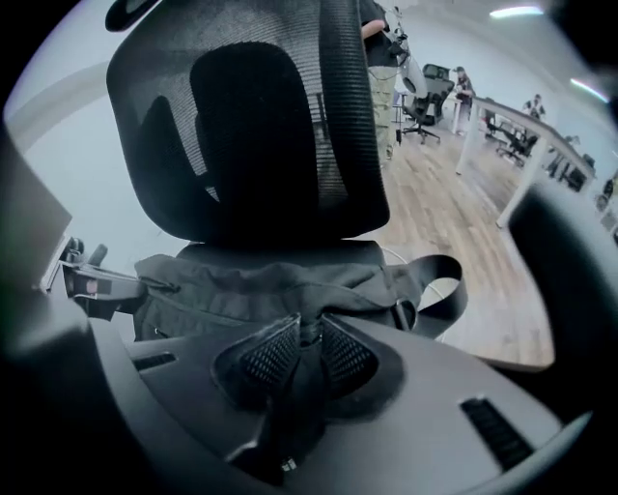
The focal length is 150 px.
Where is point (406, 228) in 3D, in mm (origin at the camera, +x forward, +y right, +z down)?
(738, 541, -93)

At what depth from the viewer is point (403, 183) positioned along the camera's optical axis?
3.240ft

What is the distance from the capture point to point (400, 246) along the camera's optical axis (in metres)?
0.68

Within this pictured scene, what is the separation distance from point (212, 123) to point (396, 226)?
88.1 cm

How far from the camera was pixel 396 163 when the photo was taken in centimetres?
118.1

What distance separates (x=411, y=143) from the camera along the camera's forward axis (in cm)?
146.3

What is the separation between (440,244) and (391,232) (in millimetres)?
288

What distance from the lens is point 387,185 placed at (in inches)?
39.40

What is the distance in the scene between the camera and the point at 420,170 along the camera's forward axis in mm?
1062

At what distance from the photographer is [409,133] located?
1.73 m

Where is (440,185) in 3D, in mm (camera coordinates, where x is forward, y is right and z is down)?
(906, 1068, -493)

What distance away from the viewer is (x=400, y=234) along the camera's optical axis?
0.72 meters

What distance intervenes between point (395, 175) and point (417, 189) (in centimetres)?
24.9

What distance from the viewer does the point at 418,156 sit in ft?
4.04

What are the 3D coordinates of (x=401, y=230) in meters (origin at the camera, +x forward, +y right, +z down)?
(0.737, 0.507, -0.081)
